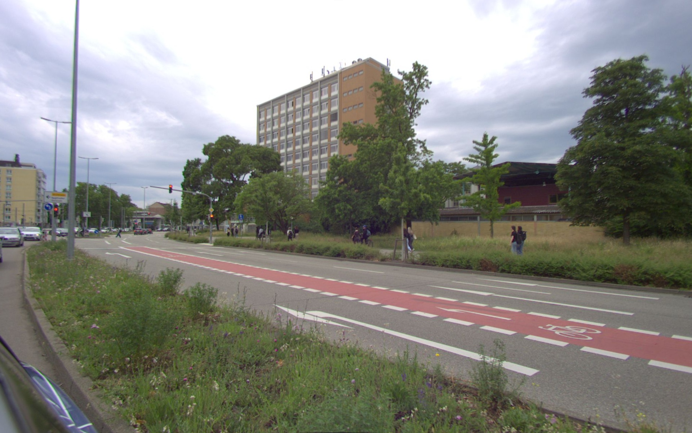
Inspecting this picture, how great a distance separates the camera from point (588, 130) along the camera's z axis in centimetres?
2129

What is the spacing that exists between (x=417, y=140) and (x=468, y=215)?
9806 millimetres

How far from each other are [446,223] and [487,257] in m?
24.9

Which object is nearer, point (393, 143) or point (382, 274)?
point (382, 274)

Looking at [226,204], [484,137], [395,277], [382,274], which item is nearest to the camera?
[395,277]

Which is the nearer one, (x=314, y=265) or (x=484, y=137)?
(x=314, y=265)

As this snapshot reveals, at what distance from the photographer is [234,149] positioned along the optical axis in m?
75.8

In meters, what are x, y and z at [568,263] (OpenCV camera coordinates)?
(7.78, 1.61, 12.26)

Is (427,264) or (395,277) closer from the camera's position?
(395,277)

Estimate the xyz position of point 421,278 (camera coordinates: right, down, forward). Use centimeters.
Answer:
(280, 212, 1241)

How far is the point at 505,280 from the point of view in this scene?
12363mm

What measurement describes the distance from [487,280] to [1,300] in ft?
41.7

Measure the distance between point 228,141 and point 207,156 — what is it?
5.33m

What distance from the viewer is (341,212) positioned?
29533mm

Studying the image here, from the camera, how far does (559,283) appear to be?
11789 mm

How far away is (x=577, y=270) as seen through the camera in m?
12.0

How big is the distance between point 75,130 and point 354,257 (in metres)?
13.7

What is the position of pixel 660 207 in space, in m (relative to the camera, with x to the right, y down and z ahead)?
(16.77, -0.40, 18.83)

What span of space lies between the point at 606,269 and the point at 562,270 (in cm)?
128

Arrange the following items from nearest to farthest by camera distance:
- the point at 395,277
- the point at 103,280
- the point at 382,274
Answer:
the point at 103,280, the point at 395,277, the point at 382,274

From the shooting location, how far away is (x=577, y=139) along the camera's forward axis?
892 inches

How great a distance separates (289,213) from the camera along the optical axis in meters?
40.5

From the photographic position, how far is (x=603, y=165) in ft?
64.4
